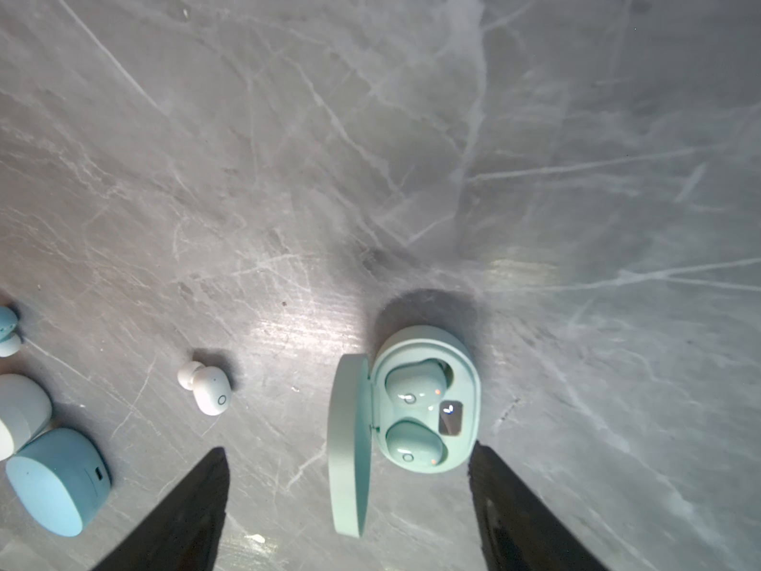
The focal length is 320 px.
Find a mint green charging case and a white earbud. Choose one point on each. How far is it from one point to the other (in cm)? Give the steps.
Mint green charging case: pixel (356, 421), depth: about 9.8 cm
White earbud: pixel (202, 378), depth: about 14.7 cm
Gap across the image: about 6.9 cm
Depth gap = 14.7 - 9.8 = 4.9 cm
Straight-line distance = sqrt(gap across the image^2 + depth gap^2) = sqrt(6.9^2 + 4.9^2) = 8.5 cm
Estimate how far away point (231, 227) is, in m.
0.131
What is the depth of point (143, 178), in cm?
13.1
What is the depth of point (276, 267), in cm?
13.4
